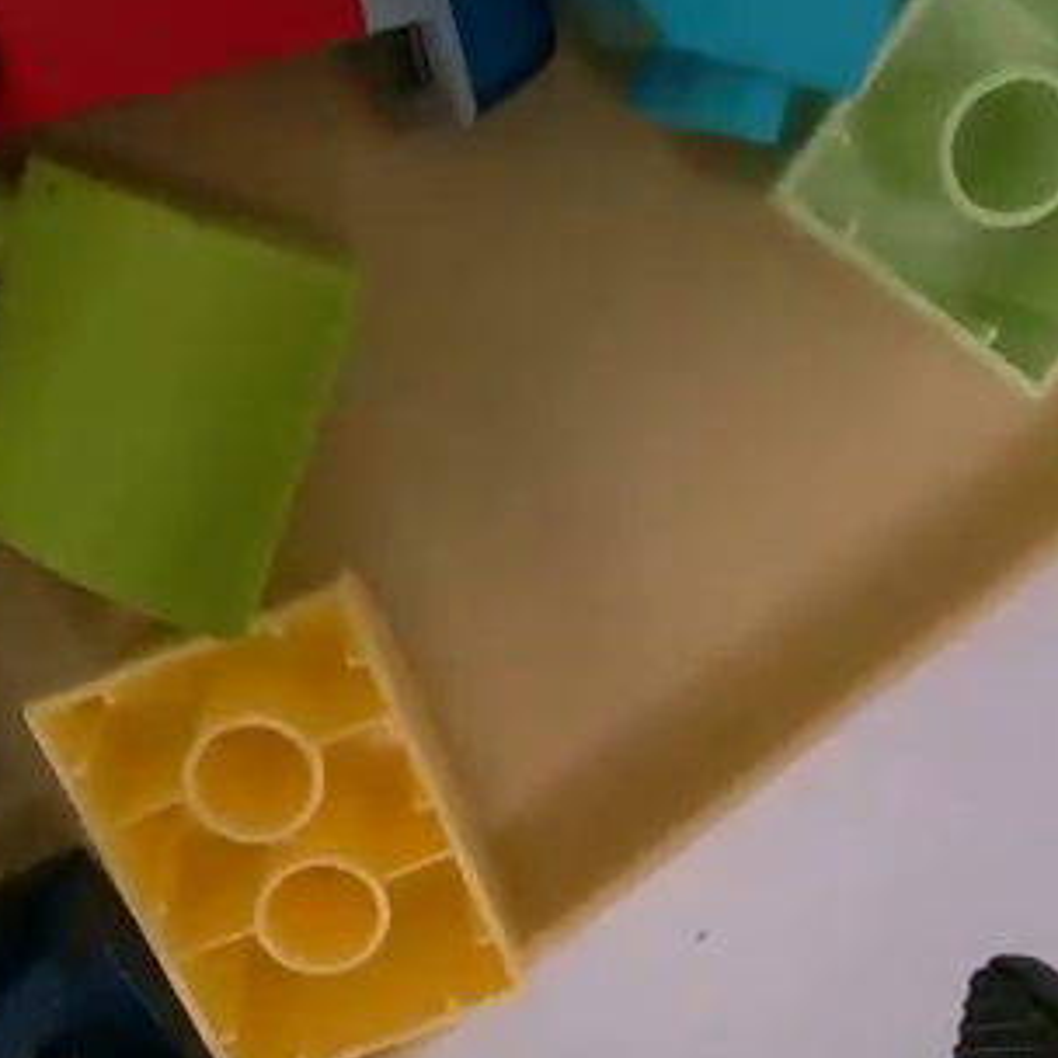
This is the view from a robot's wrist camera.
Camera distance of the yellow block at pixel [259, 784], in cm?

13.1 cm

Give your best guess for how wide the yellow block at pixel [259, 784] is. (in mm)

33 mm

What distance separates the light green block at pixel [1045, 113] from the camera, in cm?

11.6 cm

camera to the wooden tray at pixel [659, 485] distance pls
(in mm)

145 mm

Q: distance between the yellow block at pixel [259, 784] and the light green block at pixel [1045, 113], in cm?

9.3 cm

